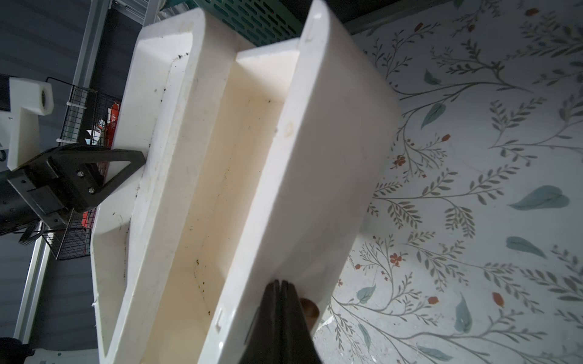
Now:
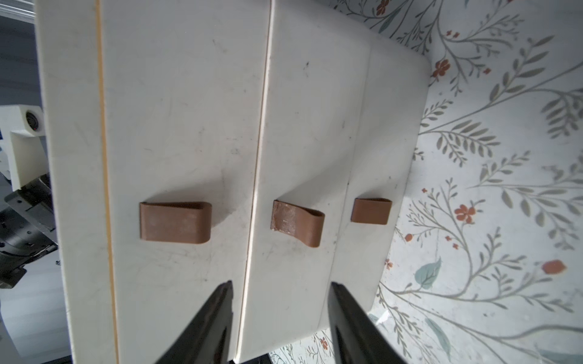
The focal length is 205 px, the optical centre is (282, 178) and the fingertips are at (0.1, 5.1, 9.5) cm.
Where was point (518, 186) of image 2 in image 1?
[425, 250]
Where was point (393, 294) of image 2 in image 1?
[339, 305]
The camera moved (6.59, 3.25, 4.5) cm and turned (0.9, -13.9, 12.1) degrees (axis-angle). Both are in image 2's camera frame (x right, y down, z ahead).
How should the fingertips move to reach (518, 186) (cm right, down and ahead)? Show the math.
Match in image 1: (425, 250)
Lens distortion: small, but non-square pixels can throw off triangulation
Estimated depth ≈ 13.3 cm
Right of the camera = (x - centre x) * depth / focal length = (518 - 282) * 13.3 / 205 = 15.3 cm
Down from the camera = (y - centre y) * depth / focal length = (186 - 178) * 13.3 / 205 = 0.5 cm
From the fingertips = (right, down, depth) - fingertips = (15.3, 0.5, 13.3) - (0.1, 5.1, 9.5) = (15.2, -4.6, 3.8) cm
Is that point where the fingertips would close? no
